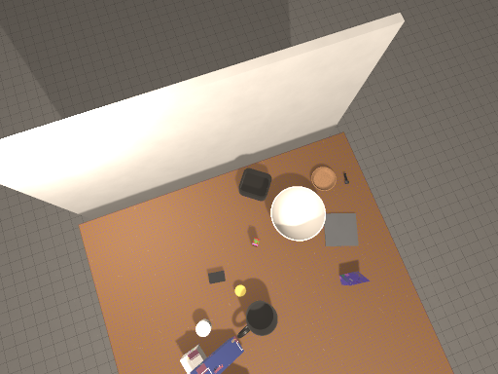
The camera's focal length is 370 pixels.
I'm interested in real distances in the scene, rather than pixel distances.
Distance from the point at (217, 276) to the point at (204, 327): 13.4 centimeters
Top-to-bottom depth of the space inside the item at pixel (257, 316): 8.3 centimeters
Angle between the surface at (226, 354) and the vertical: 49°
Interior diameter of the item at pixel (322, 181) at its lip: 6.8 centimeters
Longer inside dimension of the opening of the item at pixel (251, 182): 7.3 centimeters
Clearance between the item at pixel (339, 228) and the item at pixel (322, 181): 6.5 centimeters
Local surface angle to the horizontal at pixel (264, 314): 0°
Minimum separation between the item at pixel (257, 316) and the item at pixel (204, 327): 6.9 centimeters
